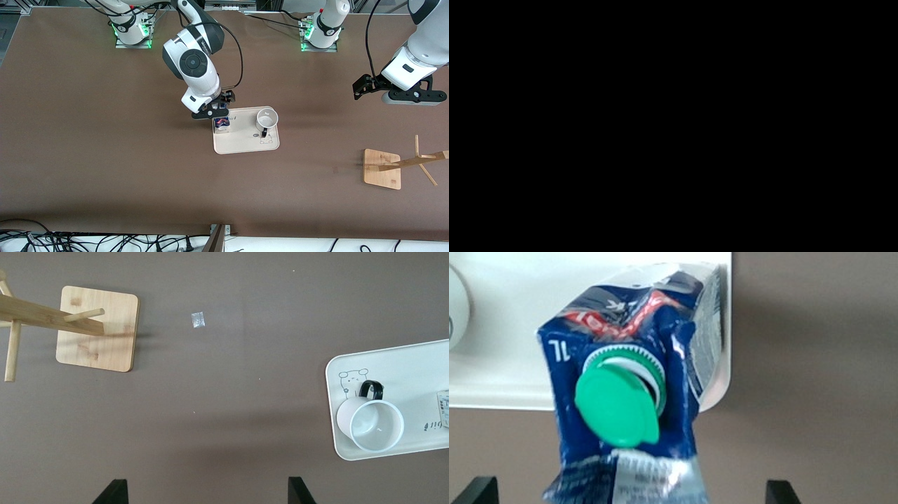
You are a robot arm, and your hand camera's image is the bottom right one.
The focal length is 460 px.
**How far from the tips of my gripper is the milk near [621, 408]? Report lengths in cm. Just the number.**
3.6

